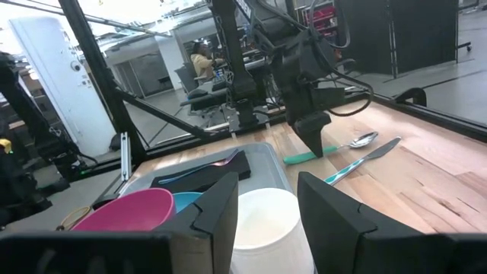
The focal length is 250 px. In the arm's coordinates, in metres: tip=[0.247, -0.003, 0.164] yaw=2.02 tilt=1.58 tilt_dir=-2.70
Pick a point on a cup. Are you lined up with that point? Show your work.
Cup: at (271, 246)
Where the gripper would land if lowered vertically: below the picture
Gap right in the picture: about -0.011 m
Gap up in the picture: about 0.071 m
Picture right, in the arm's axes = (cos(yaw), sin(yaw)) = (cos(2.02), sin(2.02)) = (-0.434, 0.901)
Picture up, in the arm's axes = (-sin(yaw), cos(yaw)) = (-0.901, -0.434)
Move = gap right * picture right + gap up * picture up = -0.011 * (-0.434, 0.901) + 0.071 * (-0.901, -0.434) = (-0.059, -0.041) m
Target = tip + move = (0.247, -0.003) + (-0.059, -0.041) = (0.188, -0.044) m
Length of the move = sqrt((-0.059)^2 + (-0.041)^2) = 0.072 m
Lined up (within 0.02 m)? 0.072 >= 0.02, so no
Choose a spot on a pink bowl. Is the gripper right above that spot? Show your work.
Pink bowl: at (135, 212)
Where the gripper would land if lowered vertically: below the picture
Gap right in the picture: about -0.207 m
Gap up in the picture: about 0.210 m
Picture right, in the arm's axes = (cos(yaw), sin(yaw)) = (cos(2.02), sin(2.02)) = (-0.434, 0.901)
Picture up, in the arm's axes = (-sin(yaw), cos(yaw)) = (-0.901, -0.434)
Move = gap right * picture right + gap up * picture up = -0.207 * (-0.434, 0.901) + 0.210 * (-0.901, -0.434) = (-0.099, -0.278) m
Target = tip + move = (0.247, -0.003) + (-0.099, -0.278) = (0.148, -0.281) m
Length of the move = sqrt((-0.099)^2 + (-0.278)^2) = 0.295 m
Lined up (within 0.02 m)? 0.295 >= 0.02, so no
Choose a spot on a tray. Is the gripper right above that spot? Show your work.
Tray: at (268, 176)
Where the gripper would land if lowered vertically: below the picture
Gap right in the picture: about -0.005 m
Gap up in the picture: about 0.338 m
Picture right, in the arm's axes = (cos(yaw), sin(yaw)) = (cos(2.02), sin(2.02)) = (-0.434, 0.901)
Picture up, in the arm's axes = (-sin(yaw), cos(yaw)) = (-0.901, -0.434)
Move = gap right * picture right + gap up * picture up = -0.005 * (-0.434, 0.901) + 0.338 * (-0.901, -0.434) = (-0.302, -0.151) m
Target = tip + move = (0.247, -0.003) + (-0.302, -0.151) = (-0.055, -0.154) m
Length of the move = sqrt((-0.302)^2 + (-0.151)^2) = 0.338 m
Lined up (within 0.02 m)? 0.338 >= 0.02, so no
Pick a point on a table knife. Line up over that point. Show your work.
Table knife: at (379, 152)
Where the gripper would land if lowered vertically: below the picture
Gap right in the picture: about 0.206 m
Gap up in the picture: about 0.325 m
Picture right, in the arm's axes = (cos(yaw), sin(yaw)) = (cos(2.02), sin(2.02)) = (-0.434, 0.901)
Picture up, in the arm's axes = (-sin(yaw), cos(yaw)) = (-0.901, -0.434)
Move = gap right * picture right + gap up * picture up = 0.206 * (-0.434, 0.901) + 0.325 * (-0.901, -0.434) = (-0.382, 0.045) m
Target = tip + move = (0.247, -0.003) + (-0.382, 0.045) = (-0.135, 0.042) m
Length of the move = sqrt((-0.382)^2 + 0.045^2) = 0.385 m
Lined up before the move (within 0.02 m)? 0.385 >= 0.02, so no
